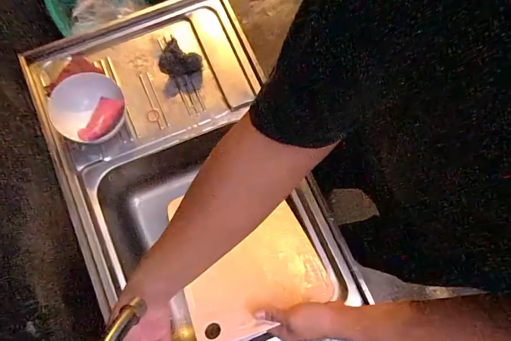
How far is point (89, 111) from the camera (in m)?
0.664
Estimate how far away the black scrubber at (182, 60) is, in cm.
72.4
